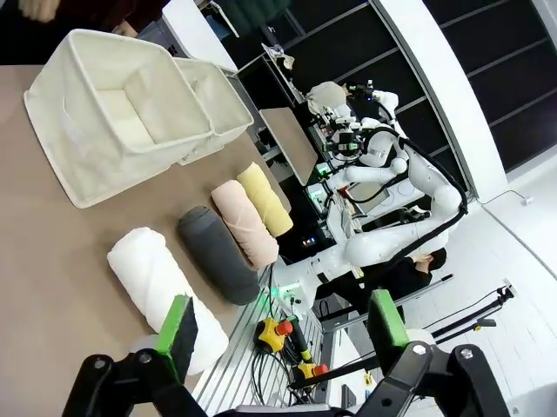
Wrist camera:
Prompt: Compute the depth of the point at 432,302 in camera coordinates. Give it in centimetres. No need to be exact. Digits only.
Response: 295

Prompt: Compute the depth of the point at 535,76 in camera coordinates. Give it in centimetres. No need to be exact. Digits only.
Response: 321

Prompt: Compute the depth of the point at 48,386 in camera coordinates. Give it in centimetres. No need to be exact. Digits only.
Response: 23

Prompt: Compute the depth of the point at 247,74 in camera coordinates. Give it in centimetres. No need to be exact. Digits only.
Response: 392

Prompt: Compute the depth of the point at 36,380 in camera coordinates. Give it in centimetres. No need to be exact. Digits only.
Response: 22

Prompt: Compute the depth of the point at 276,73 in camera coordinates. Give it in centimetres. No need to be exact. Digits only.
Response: 358

